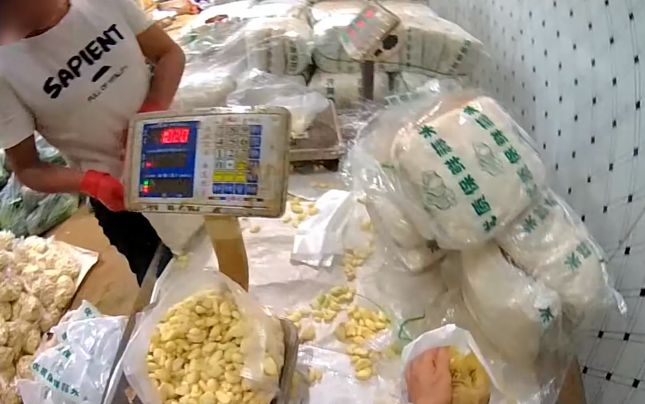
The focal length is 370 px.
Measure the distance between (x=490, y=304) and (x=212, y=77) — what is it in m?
1.156

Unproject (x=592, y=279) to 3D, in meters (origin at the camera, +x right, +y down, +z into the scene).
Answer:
(0.463, 0.097, 0.493)

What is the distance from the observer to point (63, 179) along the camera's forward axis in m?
0.640

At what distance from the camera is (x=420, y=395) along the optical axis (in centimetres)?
38.3

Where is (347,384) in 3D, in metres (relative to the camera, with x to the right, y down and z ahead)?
(0.050, 0.316, 0.589)

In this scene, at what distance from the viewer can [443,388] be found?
15.19 inches

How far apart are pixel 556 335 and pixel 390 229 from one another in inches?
15.47

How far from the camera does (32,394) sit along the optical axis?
0.693 metres

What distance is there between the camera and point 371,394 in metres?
0.586

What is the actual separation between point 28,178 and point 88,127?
19.5 cm

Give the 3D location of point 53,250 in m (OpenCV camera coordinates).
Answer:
(-1.500, 0.203, 1.654)

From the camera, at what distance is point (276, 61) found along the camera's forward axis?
1.261 meters

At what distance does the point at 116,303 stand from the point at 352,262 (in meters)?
1.421

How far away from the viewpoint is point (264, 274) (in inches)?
30.22

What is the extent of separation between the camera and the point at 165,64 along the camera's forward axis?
0.789m

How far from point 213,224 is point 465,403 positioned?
1.525 ft

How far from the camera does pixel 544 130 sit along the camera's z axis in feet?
3.692
